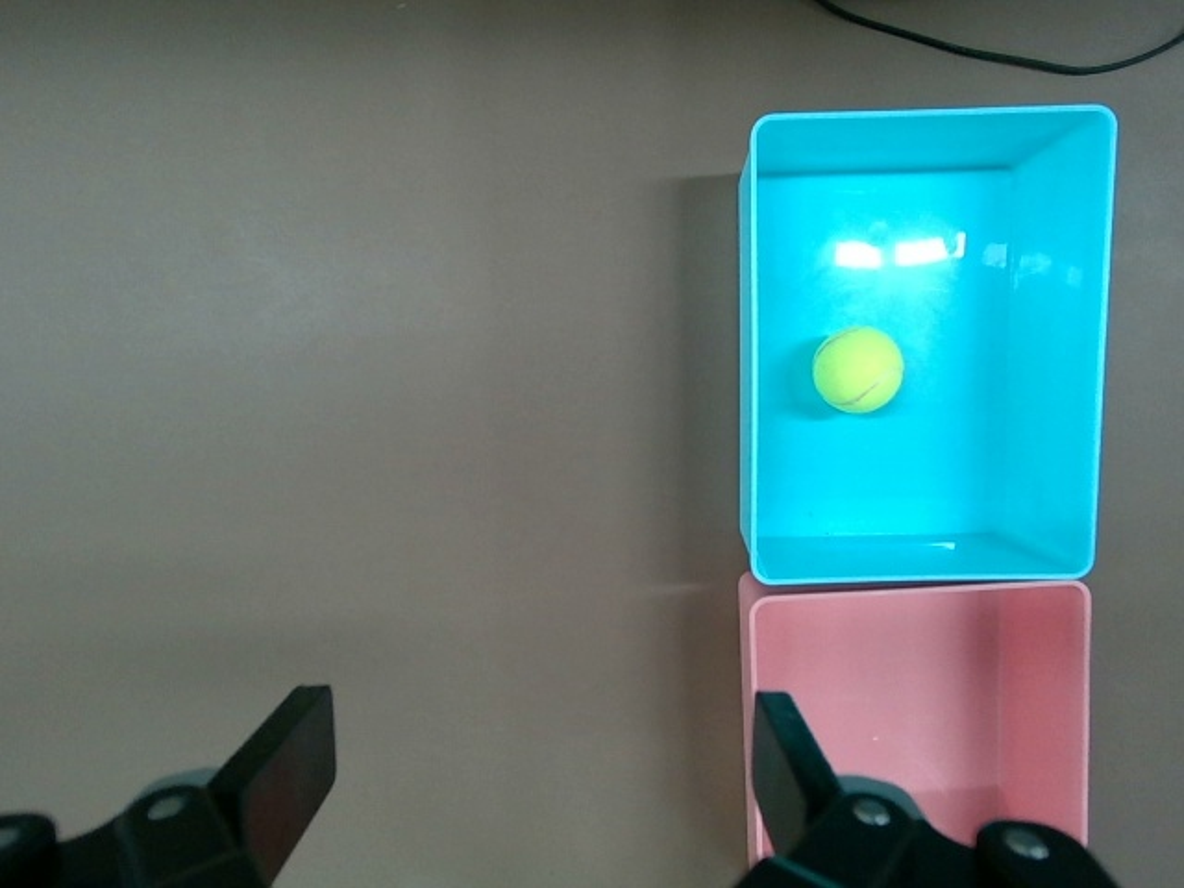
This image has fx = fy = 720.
Q1. With x increasing rightward, is the step dx from the yellow-green tennis ball to the image centre positive?
a. no
b. yes
A1. a.

Q2. Which half of the photo would a careless crop have to discard to lose the blue bin located at (948, 230), right or left?
a. left
b. right
A2. b.

Q3. Would a negative result for the width of the yellow-green tennis ball minus the width of the blue bin located at (948, 230) indicate a calculation mistake?
a. no
b. yes
A3. a.

